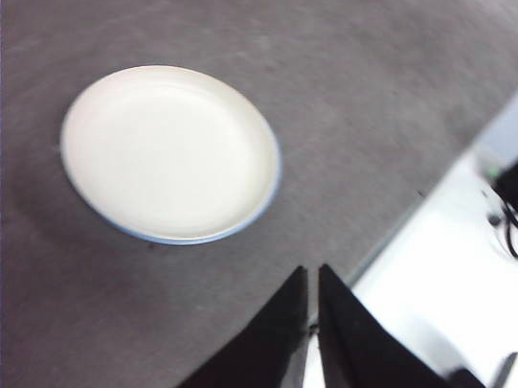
Input: What's the as-the-crow-flies distance from the white plate at (168, 150) to the blue plate at (273, 188), in millimetres? Digits only.
Output: 118
Input: will need to grip the blue plate at (273, 188), how wide is it
Answer in millimetres. Digits only.
Output: 218
Input: Does the white plate at (168, 150) measure wider than 120 mm across? (yes/no)
Output: yes
